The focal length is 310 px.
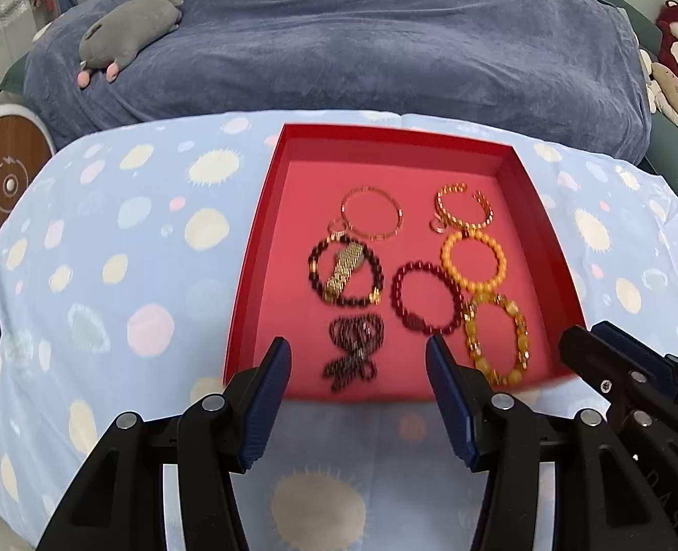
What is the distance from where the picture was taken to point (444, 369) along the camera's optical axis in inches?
3.77

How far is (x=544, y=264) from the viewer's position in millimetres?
227

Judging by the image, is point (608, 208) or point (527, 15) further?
point (527, 15)

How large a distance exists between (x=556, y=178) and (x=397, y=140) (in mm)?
232

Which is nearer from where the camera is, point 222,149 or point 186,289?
point 186,289

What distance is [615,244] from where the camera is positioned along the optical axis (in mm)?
272

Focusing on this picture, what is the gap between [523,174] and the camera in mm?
255

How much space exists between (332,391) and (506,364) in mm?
131

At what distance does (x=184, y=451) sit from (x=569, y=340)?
144 mm

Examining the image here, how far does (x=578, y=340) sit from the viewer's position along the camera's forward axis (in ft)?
0.333

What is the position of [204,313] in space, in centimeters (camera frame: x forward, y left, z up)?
(22.7, 10.4, -3.0)

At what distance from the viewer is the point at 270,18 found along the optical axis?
0.774 metres

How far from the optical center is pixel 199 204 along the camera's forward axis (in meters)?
0.285

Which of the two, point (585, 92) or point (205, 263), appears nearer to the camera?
point (205, 263)

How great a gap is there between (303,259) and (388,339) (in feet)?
0.303

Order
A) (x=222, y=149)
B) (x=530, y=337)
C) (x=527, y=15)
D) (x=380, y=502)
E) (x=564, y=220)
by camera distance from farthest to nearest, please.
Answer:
(x=527, y=15), (x=222, y=149), (x=564, y=220), (x=530, y=337), (x=380, y=502)

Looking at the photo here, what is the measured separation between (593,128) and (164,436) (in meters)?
1.153

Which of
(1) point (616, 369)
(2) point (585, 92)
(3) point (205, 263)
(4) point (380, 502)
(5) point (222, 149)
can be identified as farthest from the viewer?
(2) point (585, 92)

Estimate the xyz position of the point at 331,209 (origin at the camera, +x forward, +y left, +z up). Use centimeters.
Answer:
(27.9, 0.7, 5.9)

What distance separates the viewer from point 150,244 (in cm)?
25.9

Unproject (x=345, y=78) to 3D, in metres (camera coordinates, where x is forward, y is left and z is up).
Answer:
(0.659, -0.009, 0.478)

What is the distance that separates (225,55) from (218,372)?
791mm

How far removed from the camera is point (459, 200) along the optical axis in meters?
0.290
